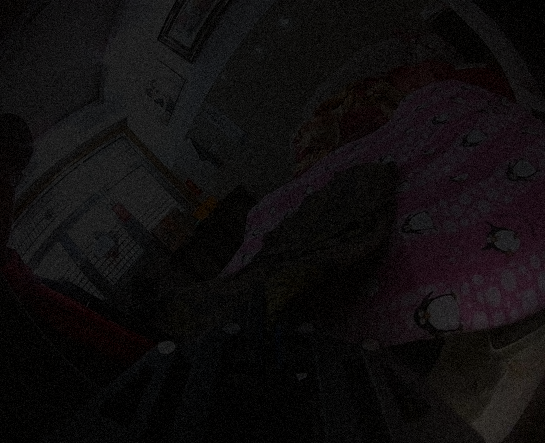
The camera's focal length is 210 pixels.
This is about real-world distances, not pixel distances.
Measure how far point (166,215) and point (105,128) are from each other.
Roughly 1.7 metres.

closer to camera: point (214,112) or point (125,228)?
Point (214,112).

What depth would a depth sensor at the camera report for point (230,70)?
Roughly 1.4 metres.

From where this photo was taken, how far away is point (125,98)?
Roughly 2.0 metres.

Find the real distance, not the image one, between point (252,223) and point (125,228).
Roughly 2.2 metres.

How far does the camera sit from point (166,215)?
Roughly 2.6 metres.

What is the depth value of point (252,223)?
Roughly 0.9 metres.

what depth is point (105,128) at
Roughly 2.1 metres.

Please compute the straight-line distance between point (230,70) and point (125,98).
Roughly 1.9 metres.

